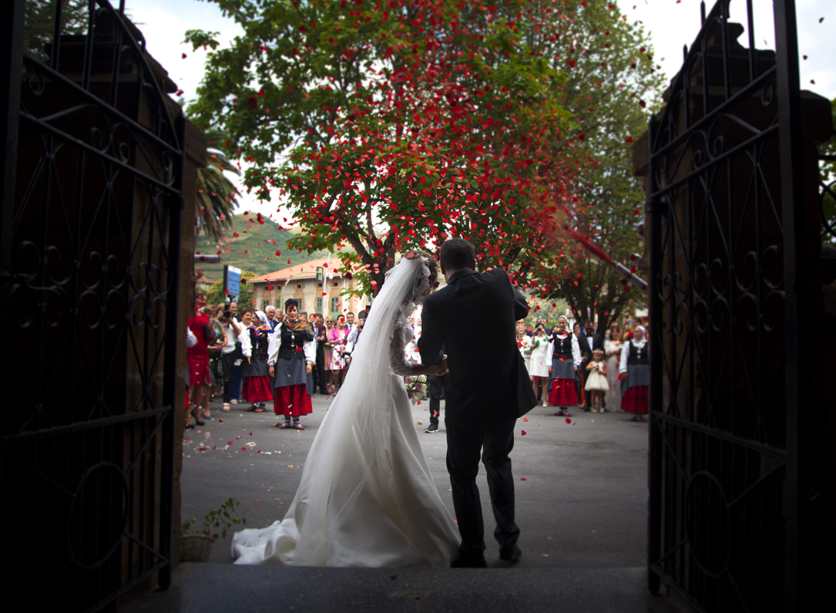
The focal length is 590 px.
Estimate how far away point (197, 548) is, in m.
3.701
